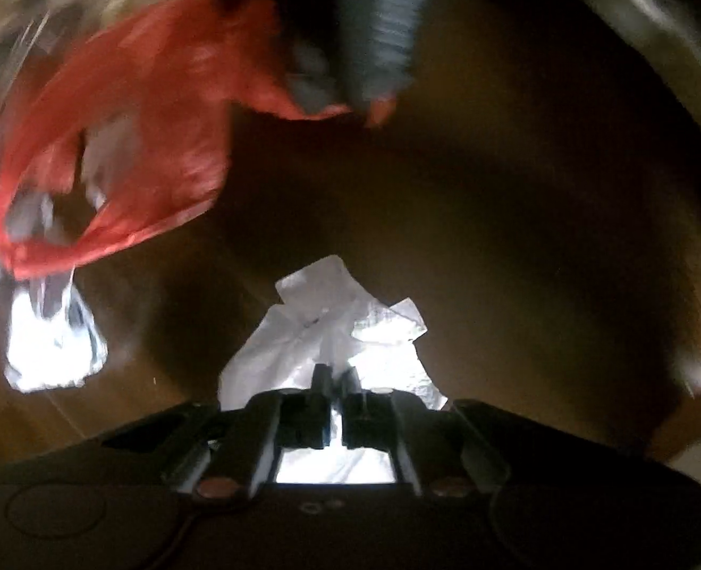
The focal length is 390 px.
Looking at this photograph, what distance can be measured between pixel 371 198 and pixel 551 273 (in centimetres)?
10.9

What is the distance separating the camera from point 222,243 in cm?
19.2

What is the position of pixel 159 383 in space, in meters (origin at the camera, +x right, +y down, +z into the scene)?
(-0.101, 0.053, 0.189)

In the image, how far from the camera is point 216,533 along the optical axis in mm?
45

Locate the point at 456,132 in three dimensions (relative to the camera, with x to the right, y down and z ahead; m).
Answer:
(0.059, -0.083, 0.201)

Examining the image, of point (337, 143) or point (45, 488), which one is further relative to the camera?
point (337, 143)

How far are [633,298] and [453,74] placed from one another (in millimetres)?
177

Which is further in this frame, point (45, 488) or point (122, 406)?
point (122, 406)

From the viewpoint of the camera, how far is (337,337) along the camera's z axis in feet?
0.434

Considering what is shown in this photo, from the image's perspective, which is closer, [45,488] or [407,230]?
[45,488]

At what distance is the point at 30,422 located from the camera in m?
0.183

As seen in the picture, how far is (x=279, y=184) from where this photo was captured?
194 mm

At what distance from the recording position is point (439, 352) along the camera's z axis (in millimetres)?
197

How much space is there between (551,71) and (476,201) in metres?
0.111

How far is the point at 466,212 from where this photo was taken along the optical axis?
0.201 m

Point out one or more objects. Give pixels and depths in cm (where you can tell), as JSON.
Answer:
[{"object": "crumpled white paper", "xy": [345, 339], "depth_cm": 13.3}, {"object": "foil scrap", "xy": [52, 344]}]

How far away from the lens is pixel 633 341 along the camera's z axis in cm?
20.5

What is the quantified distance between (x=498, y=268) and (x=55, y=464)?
0.204 metres
